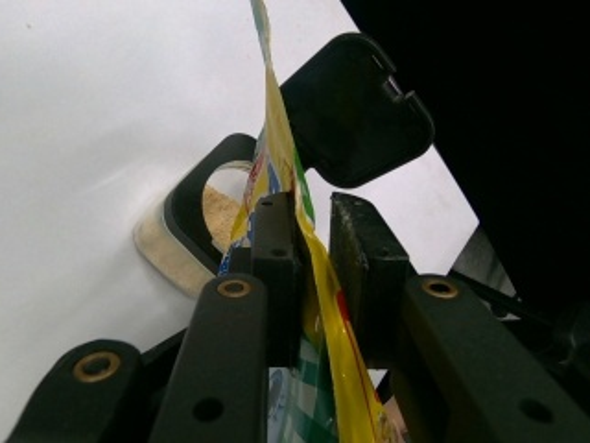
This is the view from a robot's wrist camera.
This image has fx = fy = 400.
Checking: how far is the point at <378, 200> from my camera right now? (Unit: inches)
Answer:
16.0 inches
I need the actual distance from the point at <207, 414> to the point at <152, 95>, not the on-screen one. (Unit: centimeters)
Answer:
28.1 centimeters
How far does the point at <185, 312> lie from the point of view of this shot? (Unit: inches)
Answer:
10.6 inches
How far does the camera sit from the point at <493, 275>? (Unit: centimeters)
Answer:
164.4 centimeters
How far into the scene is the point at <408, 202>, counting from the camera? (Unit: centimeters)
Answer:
43.1 centimeters
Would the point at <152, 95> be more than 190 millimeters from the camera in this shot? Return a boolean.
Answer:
true
